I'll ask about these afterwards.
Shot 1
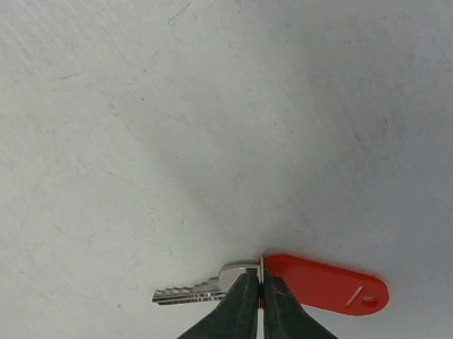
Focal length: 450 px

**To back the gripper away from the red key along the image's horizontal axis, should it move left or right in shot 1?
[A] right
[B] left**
B

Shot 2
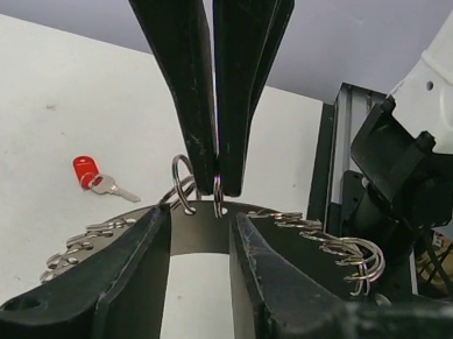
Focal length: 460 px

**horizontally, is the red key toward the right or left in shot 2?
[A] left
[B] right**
A

